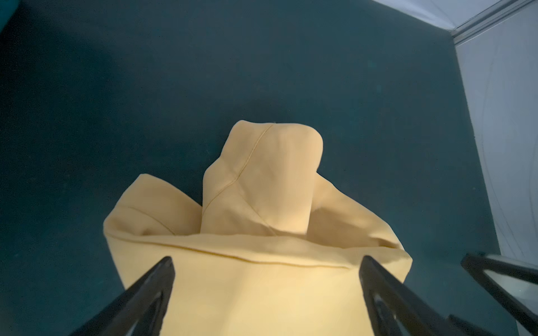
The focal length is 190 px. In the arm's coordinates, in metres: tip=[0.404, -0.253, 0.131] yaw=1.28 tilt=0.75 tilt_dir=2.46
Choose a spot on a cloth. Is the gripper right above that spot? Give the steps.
Cloth: pixel (268, 250)
Where the gripper would land: (244, 253)
Gap right in the picture ≈ 0.018 m
Gap up in the picture ≈ 0.001 m
Picture right, in the arm's axes = (cos(yaw), sin(yaw)) = (cos(1.28), sin(1.28)) = (0.287, 0.958)
Picture up, in the arm's axes = (-sin(yaw), cos(yaw)) = (-0.958, 0.287)
Move = gap right × picture right + gap up × picture up = 0.018 × (0.287, 0.958) + 0.001 × (-0.958, 0.287) = (0.004, 0.018) m
Goal = tip + move = (0.404, -0.253) + (0.004, 0.018) = (0.408, -0.235) m
Distance to move = √(0.004² + 0.018²) = 0.018 m
Lined up (within 0.02 m)? 0.018 < 0.02, so yes
